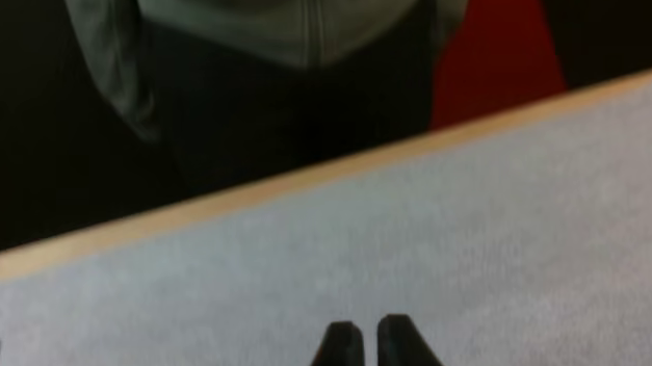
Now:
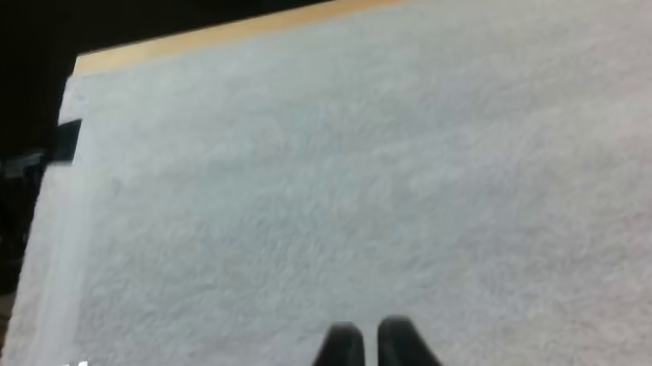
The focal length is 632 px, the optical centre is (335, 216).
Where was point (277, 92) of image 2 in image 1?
[213, 294]
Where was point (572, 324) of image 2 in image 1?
out of view
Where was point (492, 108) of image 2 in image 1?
[433, 307]
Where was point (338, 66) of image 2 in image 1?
[274, 261]
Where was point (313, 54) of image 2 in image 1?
[248, 248]
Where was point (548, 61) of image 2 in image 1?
[479, 251]
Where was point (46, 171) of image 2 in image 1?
out of view
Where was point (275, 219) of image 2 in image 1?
out of view
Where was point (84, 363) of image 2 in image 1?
out of view
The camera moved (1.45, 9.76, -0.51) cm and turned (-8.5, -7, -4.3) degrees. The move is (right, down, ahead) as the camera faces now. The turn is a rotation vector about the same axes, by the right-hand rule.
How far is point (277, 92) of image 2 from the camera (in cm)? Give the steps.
Same point in image 1: (213, 294)
Lens distortion: small
Without the rotation = (213, 294) rotated by (8.5, 7, 4.3) degrees = (290, 193)
Disparity in y = 193 − 92 = 101 px
Pixels from centre = 193 − 216 = -23 px
Depth = (focal length × move down − pixels from centre × move ahead) ÷ disparity = (632 × 9.76 − (-23) × (-0.51)) ÷ 101 = (6168.32 − 11.73) ÷ 101 = 6156.59 ÷ 101 = 61.0 cm
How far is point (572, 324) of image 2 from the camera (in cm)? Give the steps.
Same point in image 1: out of view, so can't triangulate
Estimated depth ≈ 38.4 cm
